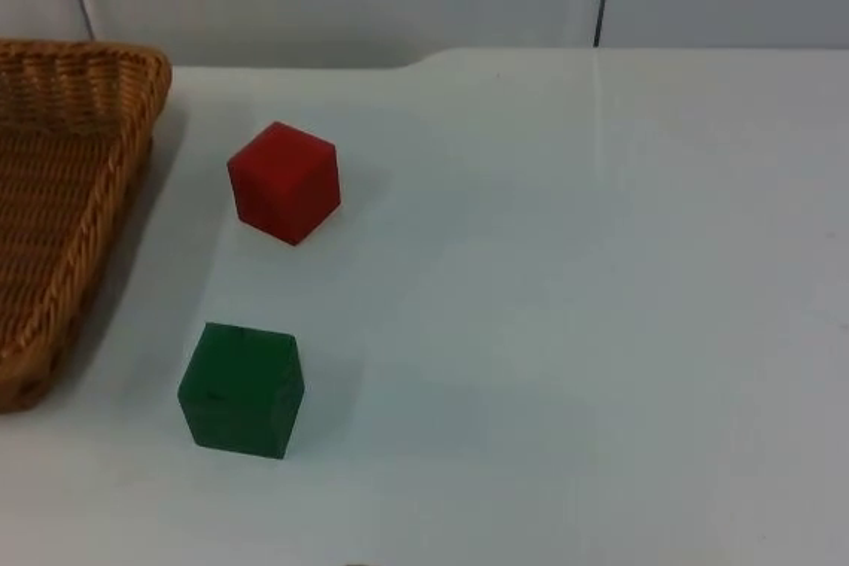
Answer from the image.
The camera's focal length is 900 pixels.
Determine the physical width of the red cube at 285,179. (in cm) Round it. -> 8 centimetres
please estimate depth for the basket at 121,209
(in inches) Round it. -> 22 inches
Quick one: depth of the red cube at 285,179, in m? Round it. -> 0.55 metres
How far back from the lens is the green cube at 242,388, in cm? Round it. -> 45 centimetres
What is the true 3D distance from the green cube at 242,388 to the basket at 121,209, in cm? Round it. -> 18 centimetres
